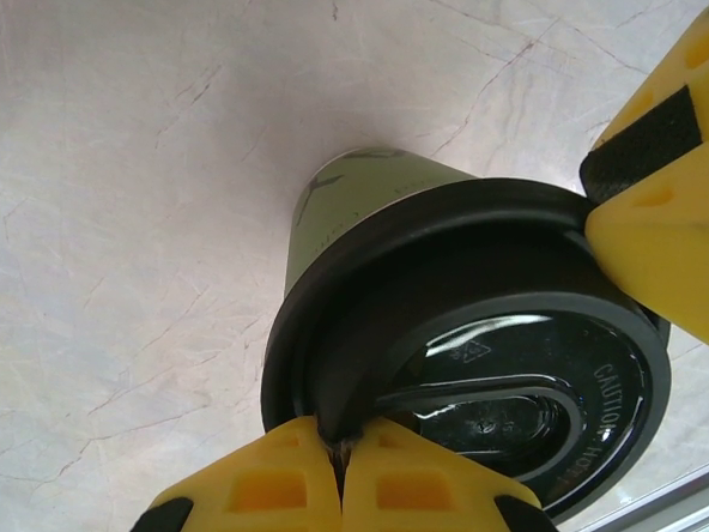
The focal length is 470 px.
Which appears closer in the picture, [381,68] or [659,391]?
[659,391]

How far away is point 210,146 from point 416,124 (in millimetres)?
81

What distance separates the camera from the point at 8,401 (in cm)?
20.8

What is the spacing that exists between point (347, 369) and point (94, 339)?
170 mm

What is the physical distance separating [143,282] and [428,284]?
0.16 metres

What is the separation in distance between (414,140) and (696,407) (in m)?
0.23

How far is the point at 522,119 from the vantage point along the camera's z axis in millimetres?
193

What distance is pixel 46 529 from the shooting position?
0.788 feet

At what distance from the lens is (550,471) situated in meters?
0.11

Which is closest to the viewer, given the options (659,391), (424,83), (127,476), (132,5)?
(659,391)

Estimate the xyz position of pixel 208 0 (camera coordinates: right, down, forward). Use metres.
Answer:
(-0.050, -0.092, 0.160)

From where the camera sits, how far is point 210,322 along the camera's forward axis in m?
0.21

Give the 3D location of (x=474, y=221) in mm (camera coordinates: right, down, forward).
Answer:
(20, -7, 79)

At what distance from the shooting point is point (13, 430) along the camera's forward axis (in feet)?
0.70

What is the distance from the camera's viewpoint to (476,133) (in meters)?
0.19

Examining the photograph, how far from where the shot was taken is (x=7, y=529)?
0.24 m

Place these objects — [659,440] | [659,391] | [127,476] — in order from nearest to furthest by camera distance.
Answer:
1. [659,391]
2. [127,476]
3. [659,440]

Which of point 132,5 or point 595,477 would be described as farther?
point 132,5

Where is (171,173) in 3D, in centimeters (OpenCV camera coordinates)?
(-7.1, -3.6, 18.0)

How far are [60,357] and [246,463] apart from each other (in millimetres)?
175

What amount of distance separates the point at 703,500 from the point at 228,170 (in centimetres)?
35.9

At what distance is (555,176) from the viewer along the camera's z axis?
20.5 cm

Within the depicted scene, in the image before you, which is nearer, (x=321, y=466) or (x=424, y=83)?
(x=321, y=466)
